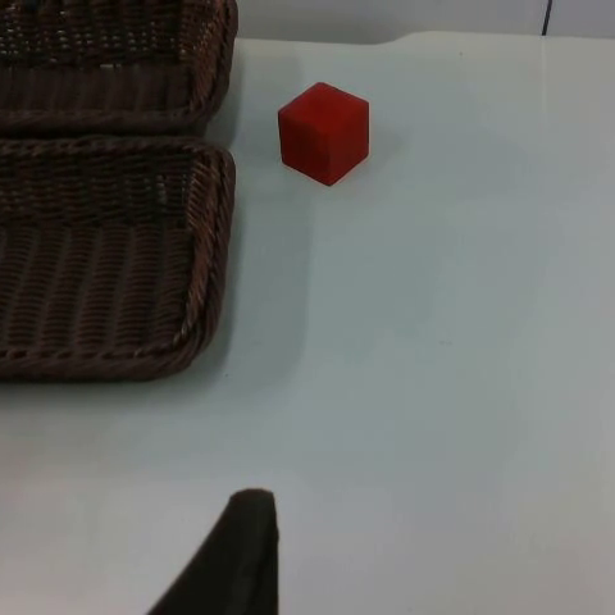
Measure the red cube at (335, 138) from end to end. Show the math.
True size ≈ 7.8 cm
Edges: (279, 110), (367, 154)
Size in the image = sqrt((367 - 279)^2 + (154 - 110)^2) = 98 px
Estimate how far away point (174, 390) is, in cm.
47.6
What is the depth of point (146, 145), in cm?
52.6
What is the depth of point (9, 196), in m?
0.550
